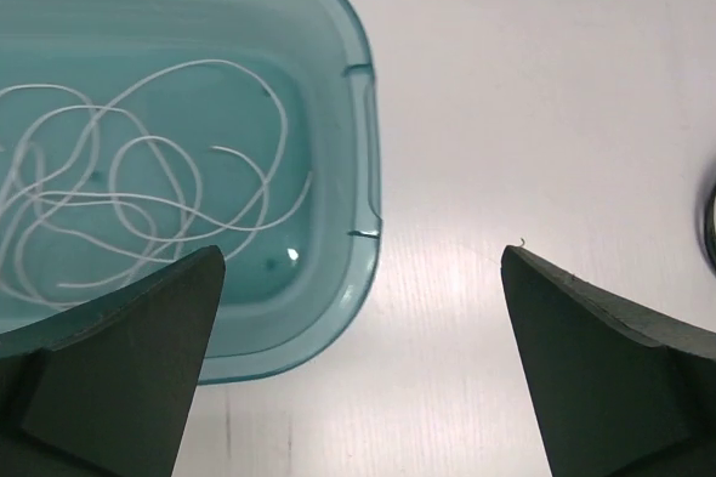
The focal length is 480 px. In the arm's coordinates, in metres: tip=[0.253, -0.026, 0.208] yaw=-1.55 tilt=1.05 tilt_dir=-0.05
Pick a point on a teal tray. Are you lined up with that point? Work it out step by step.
Teal tray: at (84, 12)
Where the gripper would land if it went straight down: (335, 268)
Error right in the picture ≈ -0.176 m
Error up in the picture ≈ 0.179 m
Picture right, in the arm's axes = (cos(yaw), sin(yaw)) = (cos(-1.55), sin(-1.55)) = (0.021, -1.000)
Picture up, in the arm's axes = (-sin(yaw), cos(yaw)) = (1.000, 0.021)
Move = error right * picture right + error up * picture up = -0.176 * (0.021, -1.000) + 0.179 * (1.000, 0.021) = (0.175, 0.180) m
Target = tip + move = (0.253, -0.026) + (0.175, 0.180) = (0.428, 0.154) m
Distance to move = sqrt(0.175^2 + 0.180^2) = 0.251 m
Lined up (within 0.02 m)? 0.251 >= 0.02, so no
